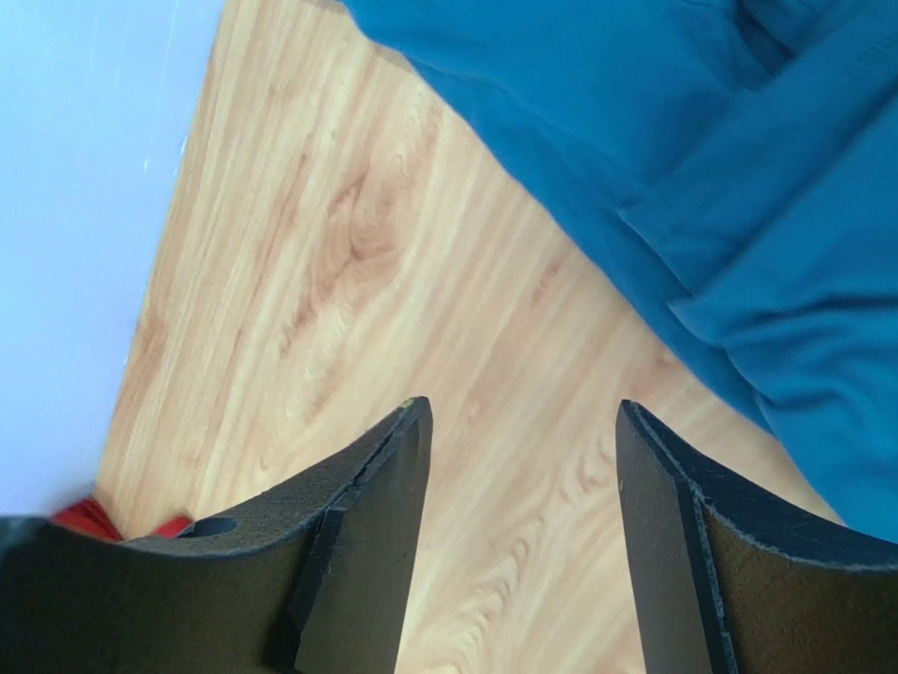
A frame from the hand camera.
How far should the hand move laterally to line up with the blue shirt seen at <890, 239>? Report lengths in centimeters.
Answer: Right 12.5 cm.
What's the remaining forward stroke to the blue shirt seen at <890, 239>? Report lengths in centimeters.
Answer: About 8.0 cm.
